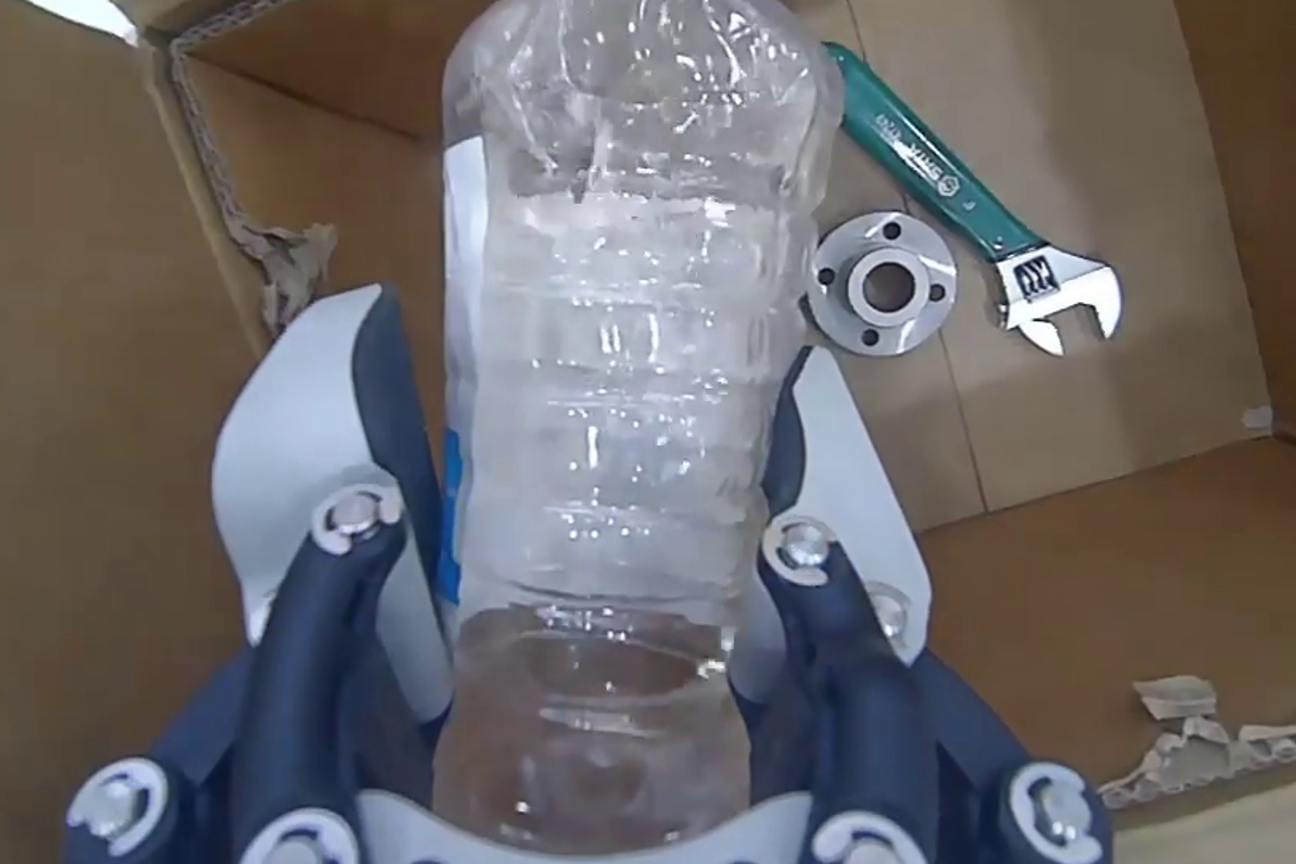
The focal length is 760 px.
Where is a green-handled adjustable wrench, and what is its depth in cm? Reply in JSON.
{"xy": [1040, 277], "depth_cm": 28.3}
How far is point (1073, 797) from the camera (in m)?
0.073
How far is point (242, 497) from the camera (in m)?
0.098
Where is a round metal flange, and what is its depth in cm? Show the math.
Position in the image: (884, 284)
Endpoints: (862, 217), (901, 353)
Apparent size = sqrt((901 - 862)**2 + (353 - 217)**2) = 141 px
True size ~ 5.4 cm
Distance = focal length * true size / apparent size = 760 * 5.4 / 141 = 29.1 cm
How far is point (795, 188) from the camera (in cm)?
11.4
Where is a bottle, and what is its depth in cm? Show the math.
Position in the image: (644, 113)
Endpoints: (447, 294), (796, 299)
Apparent size = sqrt((796 - 447)**2 + (299 - 294)**2) = 349 px
True size ~ 5.3 cm
Distance = focal length * true size / apparent size = 760 * 5.3 / 349 = 11.5 cm
